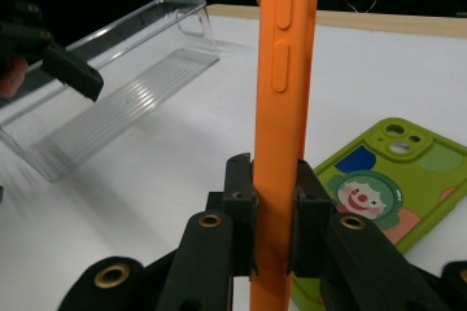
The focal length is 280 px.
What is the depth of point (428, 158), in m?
0.185
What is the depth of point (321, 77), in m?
0.292
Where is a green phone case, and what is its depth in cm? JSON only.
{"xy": [396, 178], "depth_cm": 18.1}
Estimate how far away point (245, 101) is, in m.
0.296
